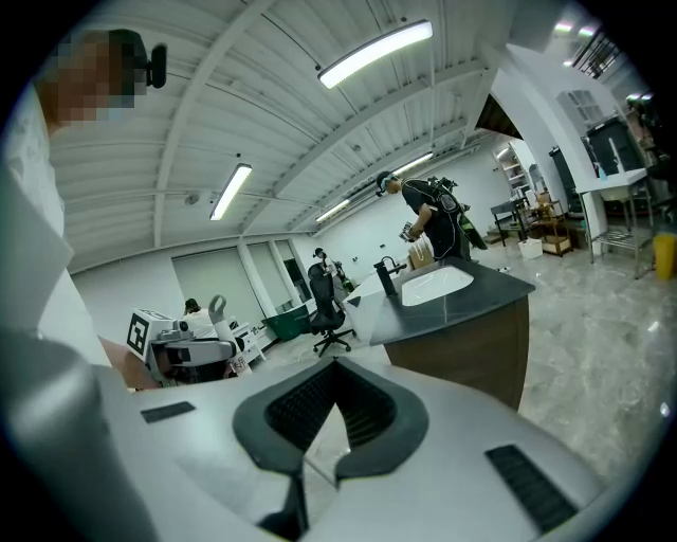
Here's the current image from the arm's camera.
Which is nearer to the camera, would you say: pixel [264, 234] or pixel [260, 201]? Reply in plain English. Pretty sure it's pixel [260, 201].
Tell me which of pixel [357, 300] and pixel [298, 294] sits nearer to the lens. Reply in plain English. Pretty sure it's pixel [357, 300].
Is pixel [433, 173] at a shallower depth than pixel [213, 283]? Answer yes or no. no
